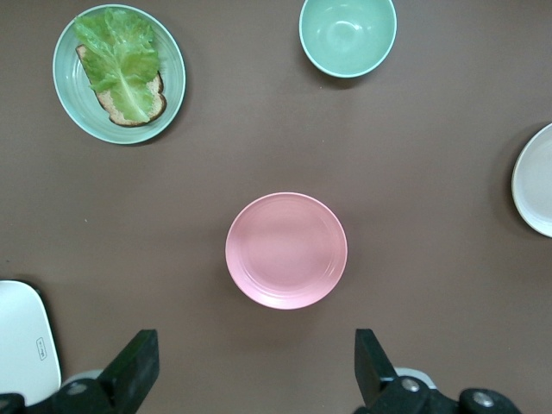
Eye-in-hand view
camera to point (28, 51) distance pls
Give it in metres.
0.517
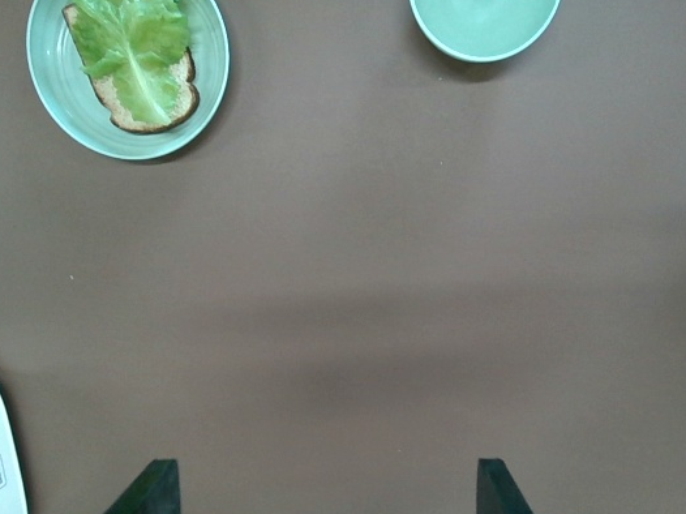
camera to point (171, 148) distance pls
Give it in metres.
0.516
